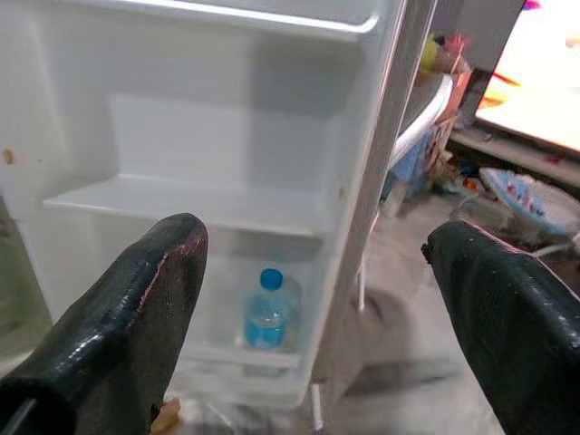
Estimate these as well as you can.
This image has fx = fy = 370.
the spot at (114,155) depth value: 43.0 centimeters
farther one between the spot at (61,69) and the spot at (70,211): the spot at (70,211)
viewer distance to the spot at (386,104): 36.8 centimeters
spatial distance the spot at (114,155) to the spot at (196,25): 18.9 centimeters
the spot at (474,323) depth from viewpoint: 7.8 centimeters
